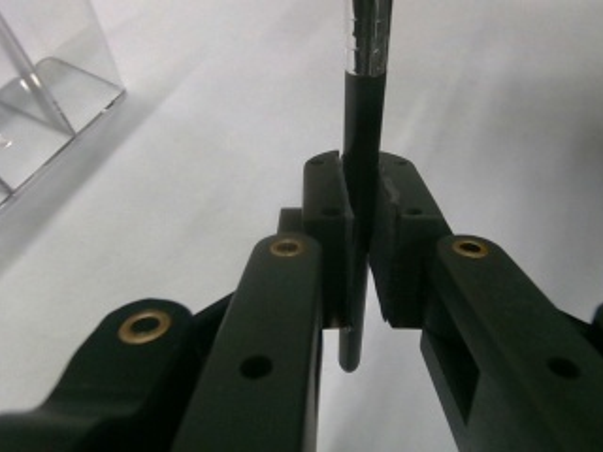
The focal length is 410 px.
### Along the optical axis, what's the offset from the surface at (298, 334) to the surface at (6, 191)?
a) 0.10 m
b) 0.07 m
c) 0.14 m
c

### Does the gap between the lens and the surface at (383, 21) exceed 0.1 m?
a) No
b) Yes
a

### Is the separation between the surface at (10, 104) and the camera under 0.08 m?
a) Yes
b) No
b

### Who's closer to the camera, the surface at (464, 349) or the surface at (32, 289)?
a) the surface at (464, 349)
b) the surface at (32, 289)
a

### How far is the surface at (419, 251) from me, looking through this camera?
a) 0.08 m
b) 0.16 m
a

